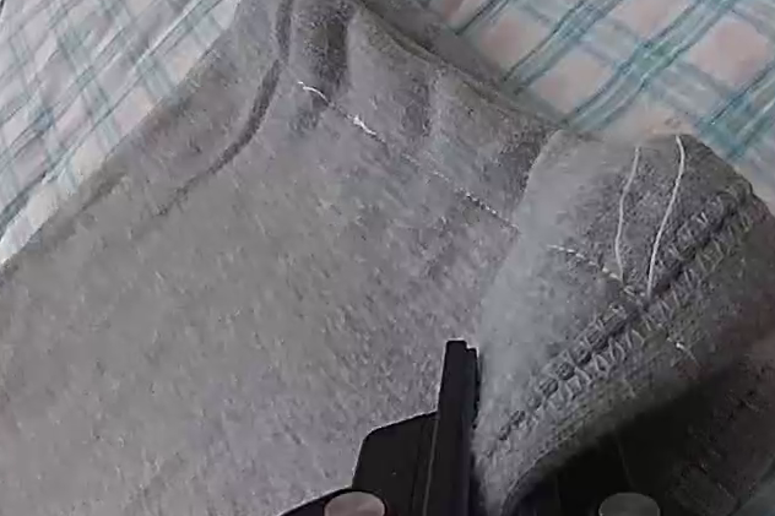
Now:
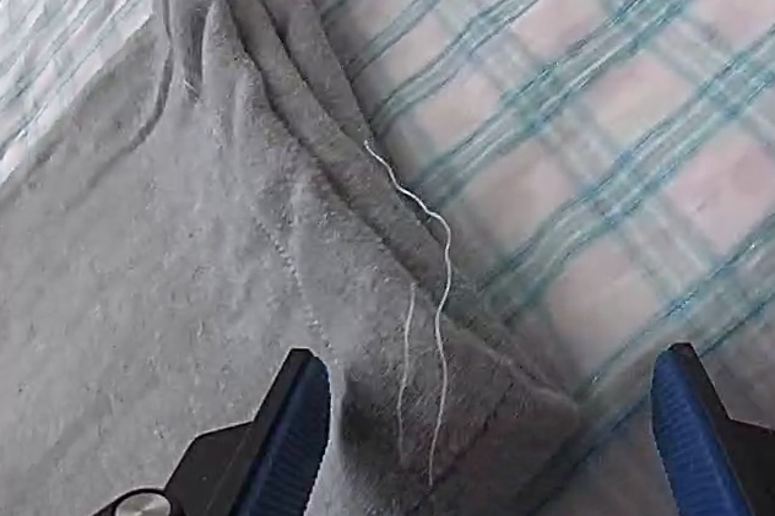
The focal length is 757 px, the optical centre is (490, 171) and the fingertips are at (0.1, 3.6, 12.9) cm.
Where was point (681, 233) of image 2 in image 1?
out of view
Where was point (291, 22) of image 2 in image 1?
[433, 39]
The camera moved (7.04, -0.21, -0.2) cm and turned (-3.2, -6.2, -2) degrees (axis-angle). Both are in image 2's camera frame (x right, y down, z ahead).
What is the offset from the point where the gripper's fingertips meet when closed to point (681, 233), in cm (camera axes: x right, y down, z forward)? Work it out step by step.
Match in image 1: out of view, so can't triangulate
Estimated depth ≈ 14.0 cm
Right of the camera = (x - centre x) · depth / focal length = (681 - 490) · 14.0 / 757 = 3.5 cm
Down from the camera = (y - centre y) · depth / focal length = (233 - 171) · 14.0 / 757 = 1.1 cm
From the fingertips = (right, down, depth) - fingertips = (3.5, 1.1, 14.0) - (0.1, 3.6, 12.9) = (3.4, -2.5, 1.1) cm
Between the fingers? no
